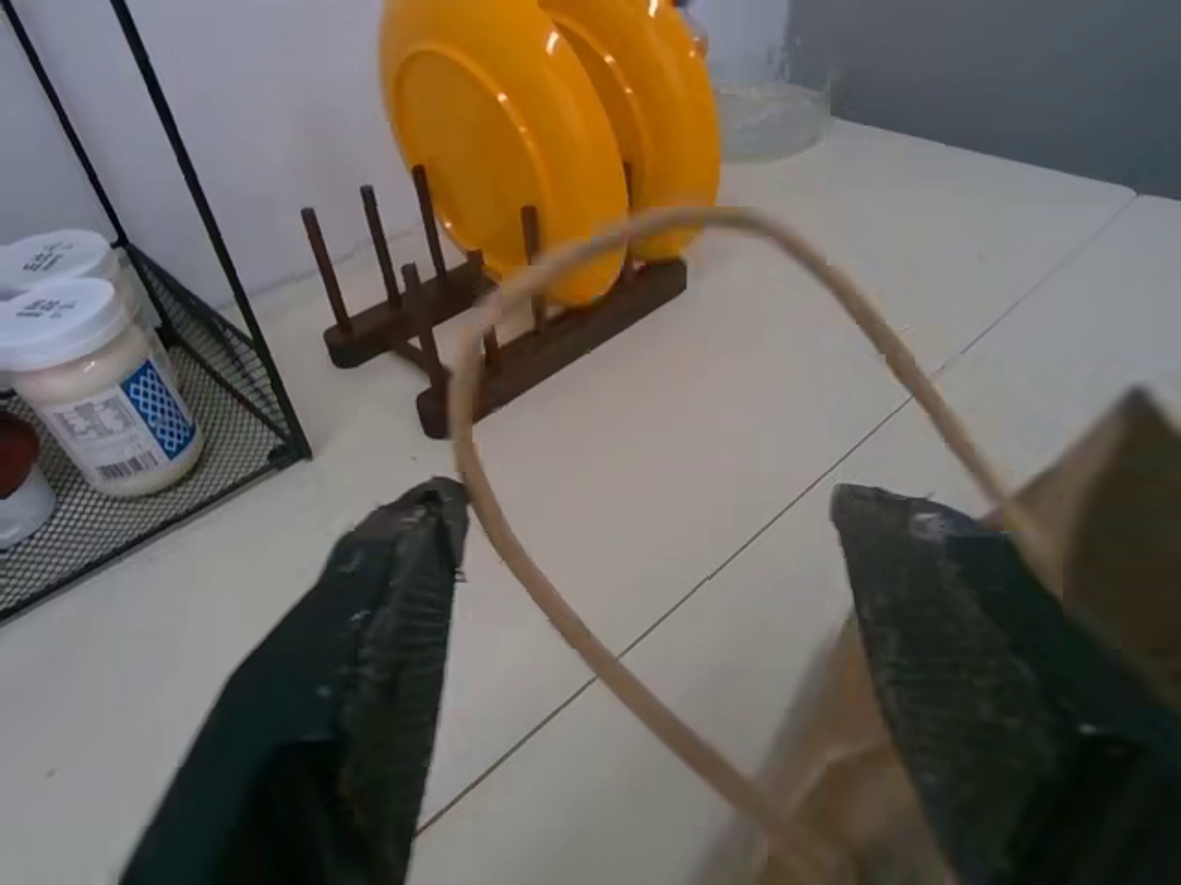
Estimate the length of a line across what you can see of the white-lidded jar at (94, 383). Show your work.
True size ≈ 10.3 cm
Edge pixels: (31, 292), (166, 486)
Size in the image = √((166 − 31)² + (486 − 292)²) = 236 px
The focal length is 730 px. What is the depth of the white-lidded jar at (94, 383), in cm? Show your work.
Depth = focal length × true size / size in the image = 730 × 10.3 / 236 = 31.9 cm
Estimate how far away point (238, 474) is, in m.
0.366
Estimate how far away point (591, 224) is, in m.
0.360
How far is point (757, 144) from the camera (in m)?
0.630
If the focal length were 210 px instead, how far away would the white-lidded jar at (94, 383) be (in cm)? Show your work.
Depth = focal length × true size / size in the image = 210 × 10.3 / 236 = 9.2 cm
